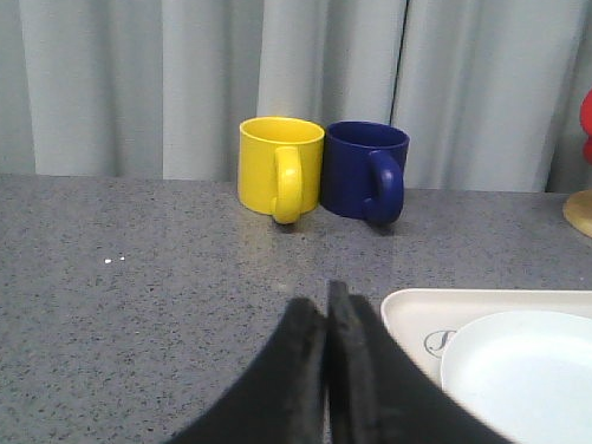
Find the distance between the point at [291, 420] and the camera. 7.3 centimetres
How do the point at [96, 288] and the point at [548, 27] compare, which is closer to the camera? The point at [96, 288]
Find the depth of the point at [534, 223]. 62.3 centimetres
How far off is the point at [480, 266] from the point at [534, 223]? 13.4 centimetres
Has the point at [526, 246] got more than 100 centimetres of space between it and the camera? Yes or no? No
